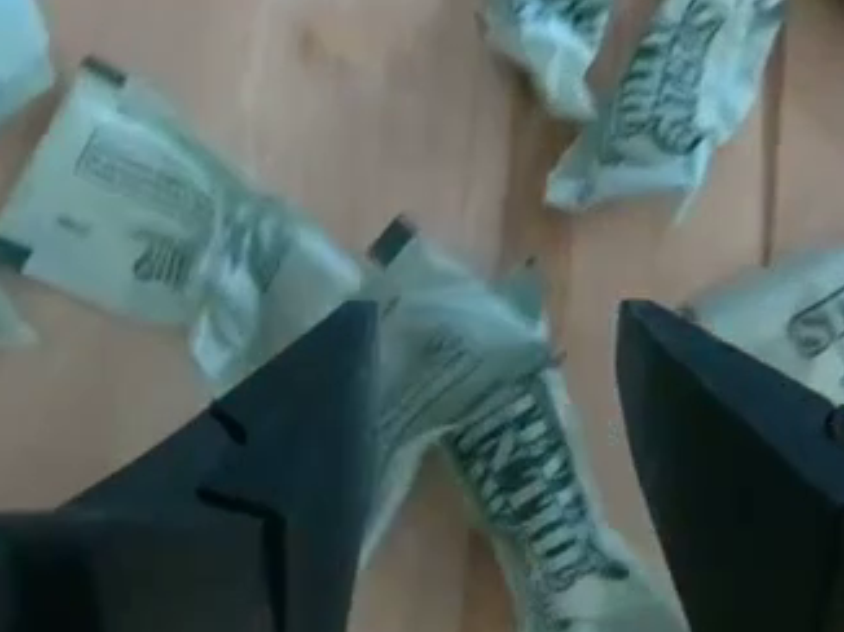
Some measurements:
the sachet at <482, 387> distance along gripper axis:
0.8 cm
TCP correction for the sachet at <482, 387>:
left by 0.4 cm, down by 1.2 cm
